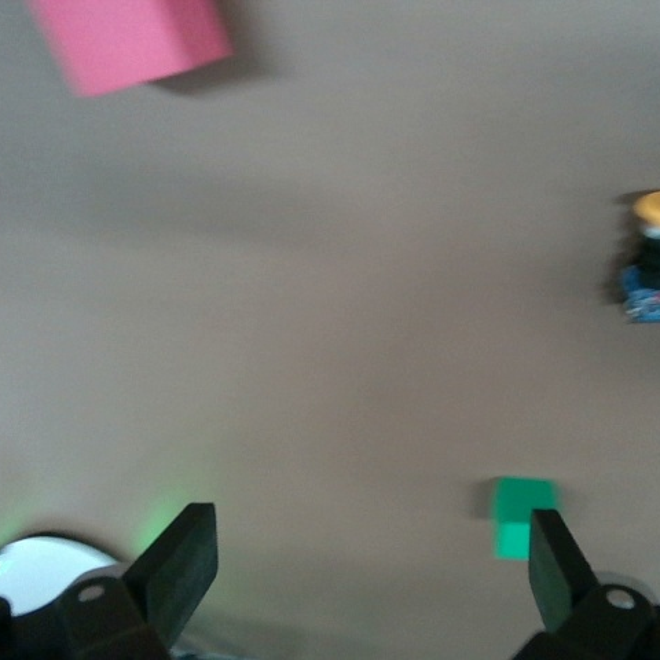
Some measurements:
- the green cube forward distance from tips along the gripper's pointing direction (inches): 11.5
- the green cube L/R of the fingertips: right
